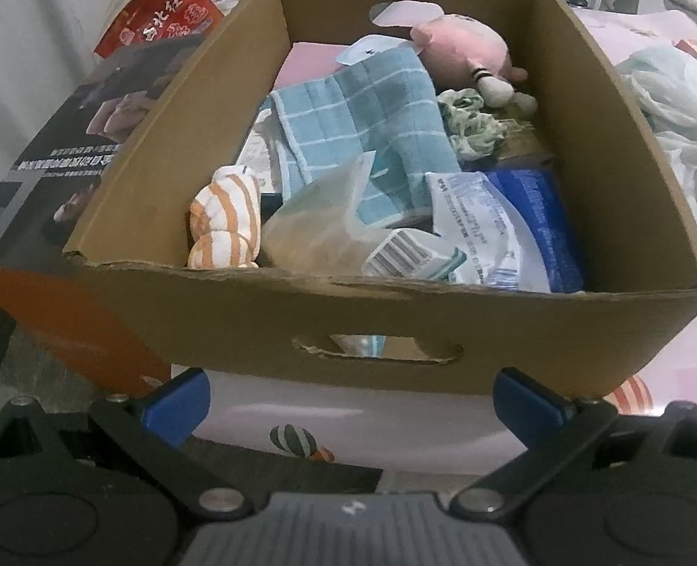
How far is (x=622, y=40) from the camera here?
488mm

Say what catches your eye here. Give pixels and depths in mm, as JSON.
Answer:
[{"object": "pink plush", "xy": [465, 51], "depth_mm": 321}]

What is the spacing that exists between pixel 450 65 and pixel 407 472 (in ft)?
1.03

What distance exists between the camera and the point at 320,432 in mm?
248

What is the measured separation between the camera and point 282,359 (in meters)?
0.22

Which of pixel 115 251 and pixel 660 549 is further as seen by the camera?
pixel 115 251

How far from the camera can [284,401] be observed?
254 millimetres

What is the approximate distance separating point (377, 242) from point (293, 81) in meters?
0.24

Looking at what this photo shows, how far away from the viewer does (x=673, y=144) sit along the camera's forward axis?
0.774ft

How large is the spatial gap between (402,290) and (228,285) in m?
0.07

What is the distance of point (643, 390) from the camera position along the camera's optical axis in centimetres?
22.3

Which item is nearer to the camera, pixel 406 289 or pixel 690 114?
pixel 406 289

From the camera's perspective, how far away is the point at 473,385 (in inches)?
8.69

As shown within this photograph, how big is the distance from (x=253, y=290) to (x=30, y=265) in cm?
37.9

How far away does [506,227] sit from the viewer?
236mm

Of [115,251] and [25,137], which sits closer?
[115,251]

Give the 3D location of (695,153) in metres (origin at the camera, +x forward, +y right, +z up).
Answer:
(0.223, 0.240, 0.087)

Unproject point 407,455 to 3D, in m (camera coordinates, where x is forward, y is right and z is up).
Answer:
(0.240, 0.034, -0.101)
